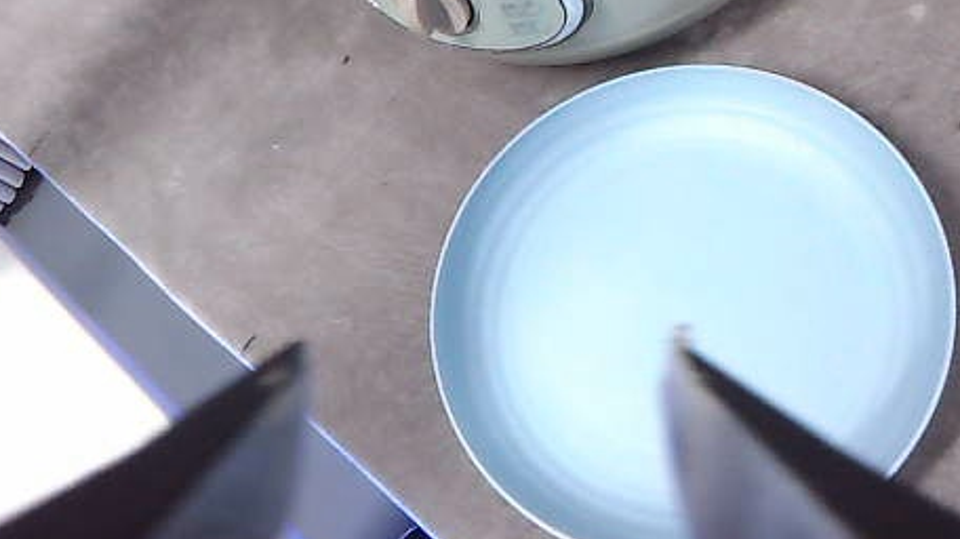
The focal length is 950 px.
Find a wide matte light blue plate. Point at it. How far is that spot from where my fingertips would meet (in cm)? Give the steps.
Where the fingertips would meet: pixel (487, 365), depth ≈ 13.4 cm
Wide matte light blue plate: pixel (721, 201), depth ≈ 39.3 cm
Forward = object depth − fingertip depth = 39.3 − 13.4 = 25.9 cm
Right of the fingertips ≈ 9.7 cm
Down from the fingertips ≈ -1.8 cm
Distance = √(forward² + right² + down²) = √(25.9² + 9.7² + (-1.8)²) = 27.7 cm
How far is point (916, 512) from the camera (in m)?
0.088
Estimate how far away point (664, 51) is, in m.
0.440
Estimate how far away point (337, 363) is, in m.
0.440
